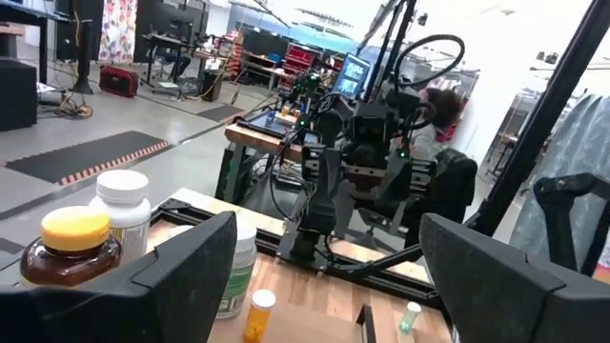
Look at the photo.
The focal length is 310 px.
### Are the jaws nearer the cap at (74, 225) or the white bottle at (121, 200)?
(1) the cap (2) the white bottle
(1) the cap

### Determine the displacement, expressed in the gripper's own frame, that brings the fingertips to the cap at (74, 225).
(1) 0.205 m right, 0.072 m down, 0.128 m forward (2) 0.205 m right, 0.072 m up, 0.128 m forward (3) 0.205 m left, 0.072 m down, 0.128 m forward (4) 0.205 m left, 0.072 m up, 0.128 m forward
(3) 0.205 m left, 0.072 m down, 0.128 m forward

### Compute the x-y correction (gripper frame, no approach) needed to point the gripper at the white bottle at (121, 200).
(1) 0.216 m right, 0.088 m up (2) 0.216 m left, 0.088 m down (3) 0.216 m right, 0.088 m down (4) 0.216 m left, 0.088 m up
(2) 0.216 m left, 0.088 m down

